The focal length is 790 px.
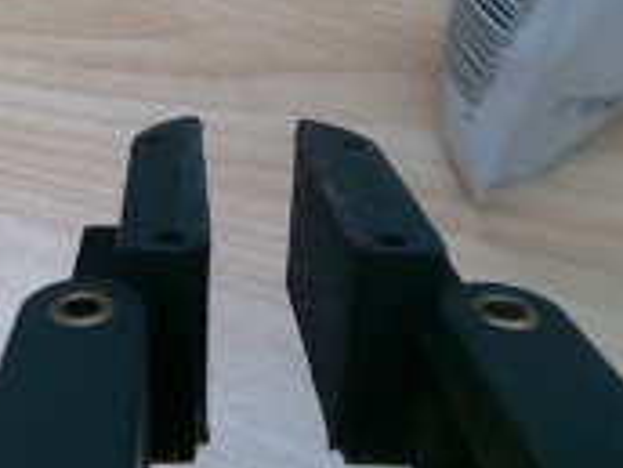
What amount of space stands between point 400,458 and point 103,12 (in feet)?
0.56

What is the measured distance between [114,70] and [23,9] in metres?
0.04

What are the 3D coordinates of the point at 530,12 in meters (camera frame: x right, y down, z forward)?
(0.042, -0.043, 0.158)

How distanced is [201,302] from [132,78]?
0.451ft

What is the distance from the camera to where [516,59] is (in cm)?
16.4

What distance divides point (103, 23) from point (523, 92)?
116 mm

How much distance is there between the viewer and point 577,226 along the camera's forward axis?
0.595 feet

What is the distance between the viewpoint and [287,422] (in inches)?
5.59

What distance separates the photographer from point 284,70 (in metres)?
0.21

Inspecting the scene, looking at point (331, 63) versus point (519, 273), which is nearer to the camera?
point (519, 273)

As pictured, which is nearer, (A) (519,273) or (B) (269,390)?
(B) (269,390)

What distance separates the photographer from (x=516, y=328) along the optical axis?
0.07m

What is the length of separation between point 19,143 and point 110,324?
12.7 cm

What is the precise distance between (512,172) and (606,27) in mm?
36

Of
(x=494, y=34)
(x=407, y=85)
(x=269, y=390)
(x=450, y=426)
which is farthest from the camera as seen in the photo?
(x=407, y=85)

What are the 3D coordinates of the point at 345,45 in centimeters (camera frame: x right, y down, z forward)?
(0.9, -5.2, 21.7)

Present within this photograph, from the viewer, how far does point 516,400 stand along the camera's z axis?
2.49 inches

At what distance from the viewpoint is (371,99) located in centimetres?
20.3

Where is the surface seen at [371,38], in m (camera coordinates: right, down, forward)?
(0.016, -0.054, 0.220)

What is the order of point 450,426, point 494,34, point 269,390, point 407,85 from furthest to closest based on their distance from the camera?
point 407,85 > point 494,34 > point 269,390 > point 450,426

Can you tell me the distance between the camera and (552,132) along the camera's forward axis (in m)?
0.18

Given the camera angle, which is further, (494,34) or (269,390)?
(494,34)

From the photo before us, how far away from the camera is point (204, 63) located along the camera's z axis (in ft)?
0.68
